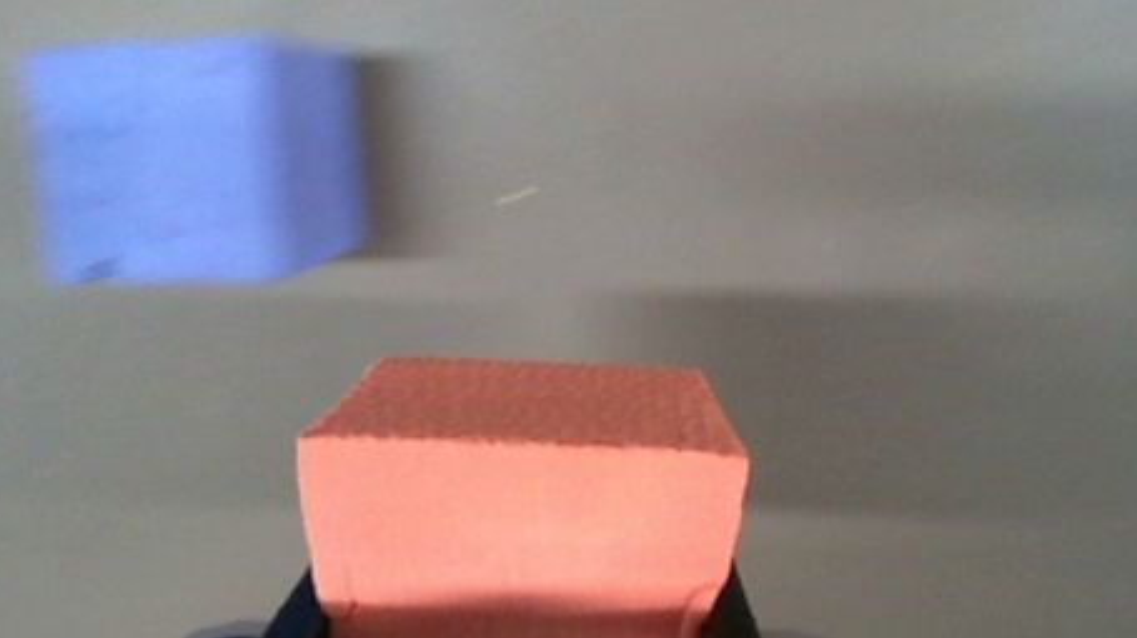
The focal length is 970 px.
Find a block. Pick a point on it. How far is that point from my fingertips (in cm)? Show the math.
Where the fingertips would meet: pixel (527, 615), depth ≈ 16.4 cm
Block: pixel (194, 161), depth ≈ 22.7 cm
Ahead = object depth - fingertip depth = 22.7 - 16.4 = 6.3 cm
Right of the fingertips ≈ -8.2 cm
Down from the fingertips ≈ -8.3 cm
Total distance = √(ahead² + right² + down²) = √(6.3² + (-8.2)² + (-8.3)²) = 13.3 cm
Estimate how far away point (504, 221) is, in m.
0.283
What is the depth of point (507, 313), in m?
0.287
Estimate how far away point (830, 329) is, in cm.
27.8
